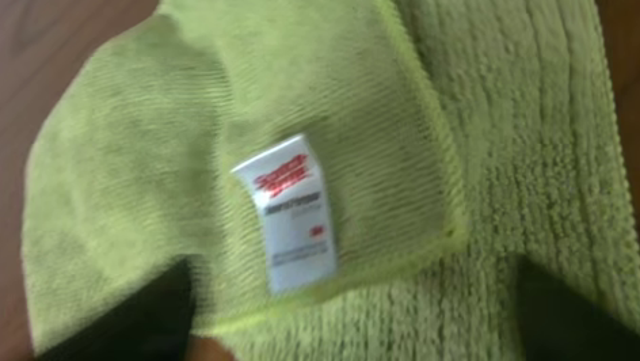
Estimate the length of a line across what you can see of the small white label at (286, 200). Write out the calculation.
True size ≈ 3.6 cm
Endpoints: (270, 150), (313, 281)
Apparent size = √((313 − 270)² + (281 − 150)²) = 138 px
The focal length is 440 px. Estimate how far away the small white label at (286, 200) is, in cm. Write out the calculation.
Depth = focal length × true size / apparent size = 440 × 3.6 / 138 = 11.5 cm
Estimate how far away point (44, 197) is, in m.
0.17
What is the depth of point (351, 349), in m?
0.12
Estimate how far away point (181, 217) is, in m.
0.14
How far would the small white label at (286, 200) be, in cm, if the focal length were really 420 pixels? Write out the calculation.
Depth = focal length × true size / apparent size = 420 × 3.6 / 138 = 11.0 cm
